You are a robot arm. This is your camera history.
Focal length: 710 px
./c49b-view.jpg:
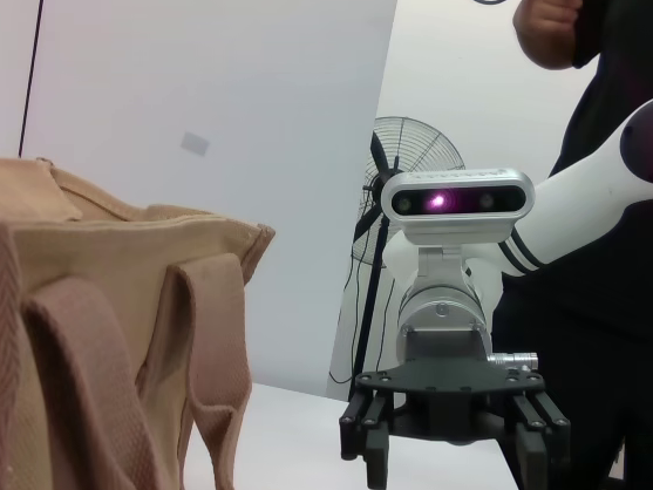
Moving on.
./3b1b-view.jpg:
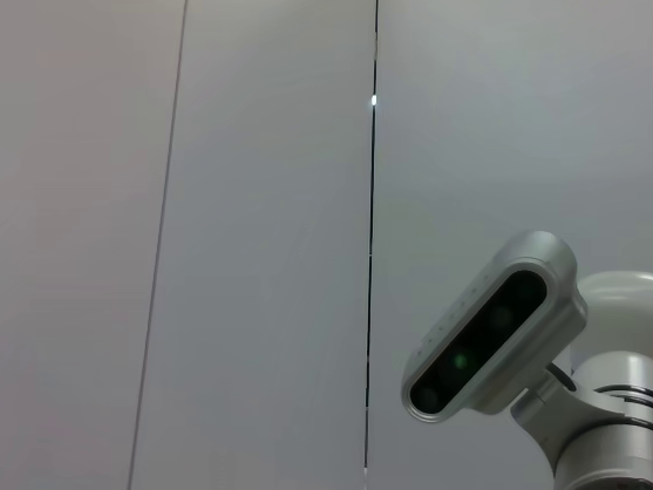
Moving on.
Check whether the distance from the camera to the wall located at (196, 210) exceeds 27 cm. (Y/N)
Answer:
Y
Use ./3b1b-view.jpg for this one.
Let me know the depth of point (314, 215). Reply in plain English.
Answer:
The camera is 77.9 cm from point (314, 215).
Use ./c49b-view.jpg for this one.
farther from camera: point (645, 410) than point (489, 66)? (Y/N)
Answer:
N
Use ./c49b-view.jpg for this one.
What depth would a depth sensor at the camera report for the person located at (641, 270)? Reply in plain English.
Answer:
I'd say 82.3 cm.
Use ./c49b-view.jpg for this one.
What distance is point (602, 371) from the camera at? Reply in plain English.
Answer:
Maybe 86.4 cm.
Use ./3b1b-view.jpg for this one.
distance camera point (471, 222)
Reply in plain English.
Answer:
Estimated at 84.9 cm.
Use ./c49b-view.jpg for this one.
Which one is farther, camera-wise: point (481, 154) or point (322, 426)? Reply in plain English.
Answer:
Point (481, 154) is more distant.
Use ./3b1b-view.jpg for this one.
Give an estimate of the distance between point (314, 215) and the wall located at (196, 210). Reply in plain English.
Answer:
About 20.0 cm.
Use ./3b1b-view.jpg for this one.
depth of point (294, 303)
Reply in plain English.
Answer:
The depth is 72.8 cm.
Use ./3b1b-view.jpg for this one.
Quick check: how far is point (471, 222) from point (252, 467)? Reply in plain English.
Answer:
About 39.1 cm apart.
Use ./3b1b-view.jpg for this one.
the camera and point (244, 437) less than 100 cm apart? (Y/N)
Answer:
Y
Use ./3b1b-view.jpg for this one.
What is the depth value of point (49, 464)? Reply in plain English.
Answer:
Somewhere near 45.1 cm.
